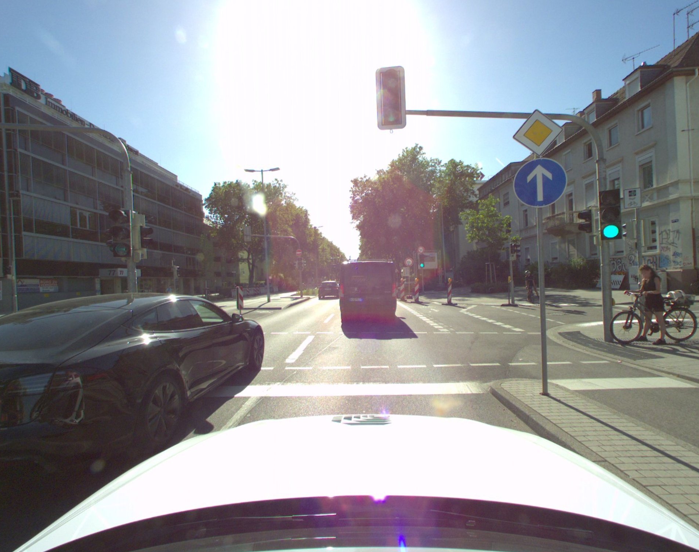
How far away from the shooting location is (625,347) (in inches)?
288

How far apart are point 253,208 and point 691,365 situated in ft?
173

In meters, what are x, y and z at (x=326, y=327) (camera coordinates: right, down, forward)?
(-0.72, 1.66, 11.54)

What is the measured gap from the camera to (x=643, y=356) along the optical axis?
21.2 ft

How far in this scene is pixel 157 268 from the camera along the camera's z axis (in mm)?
47403

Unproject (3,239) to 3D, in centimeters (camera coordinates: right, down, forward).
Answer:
(-2650, -274, 2787)

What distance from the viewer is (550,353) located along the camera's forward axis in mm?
7112

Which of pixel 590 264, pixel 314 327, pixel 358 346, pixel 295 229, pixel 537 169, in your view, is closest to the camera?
pixel 537 169

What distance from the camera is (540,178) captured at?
4.31m

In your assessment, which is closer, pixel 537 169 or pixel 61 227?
pixel 537 169

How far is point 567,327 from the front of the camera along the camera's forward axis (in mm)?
10388

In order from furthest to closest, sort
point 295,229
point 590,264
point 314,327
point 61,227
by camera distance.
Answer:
point 295,229, point 61,227, point 590,264, point 314,327

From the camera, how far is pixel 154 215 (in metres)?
47.3

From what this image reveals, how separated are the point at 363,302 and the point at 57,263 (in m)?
32.7

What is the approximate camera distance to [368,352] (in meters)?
7.45

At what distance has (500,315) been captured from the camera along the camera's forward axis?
1392 centimetres

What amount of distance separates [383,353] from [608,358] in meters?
4.21

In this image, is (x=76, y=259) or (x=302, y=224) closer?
(x=76, y=259)

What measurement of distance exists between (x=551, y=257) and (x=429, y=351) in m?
29.5

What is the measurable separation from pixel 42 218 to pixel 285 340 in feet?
107

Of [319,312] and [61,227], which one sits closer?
[319,312]

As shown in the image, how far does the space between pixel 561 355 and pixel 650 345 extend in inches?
87.0

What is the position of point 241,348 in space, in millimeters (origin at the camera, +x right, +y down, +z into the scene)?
(-1656, 1107, 5500)
